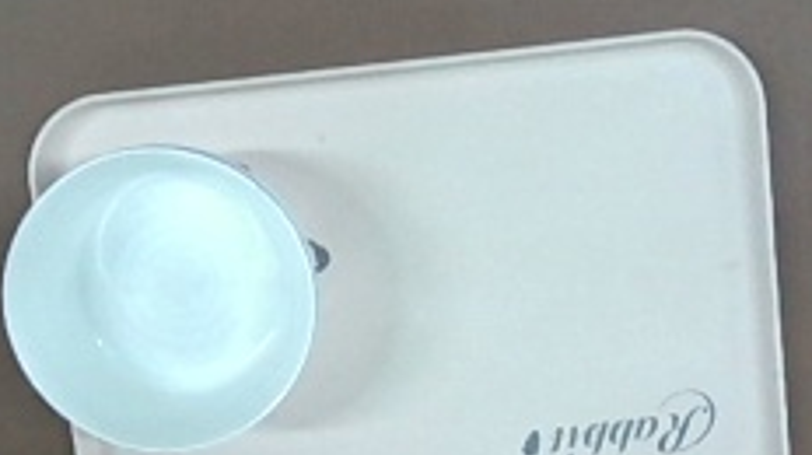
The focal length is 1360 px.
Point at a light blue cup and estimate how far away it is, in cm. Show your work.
Position in the image: (159, 292)
Endpoints: (5, 299), (313, 299)
Size in the image = 313 − 5 = 308 px
Actual size ≈ 11.8 cm
Distance = focal length × actual size / size in the image = 1360 × 11.8 / 308 = 52.1 cm
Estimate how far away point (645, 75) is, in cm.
56.6
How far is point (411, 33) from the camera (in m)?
0.56
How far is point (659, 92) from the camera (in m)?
0.57
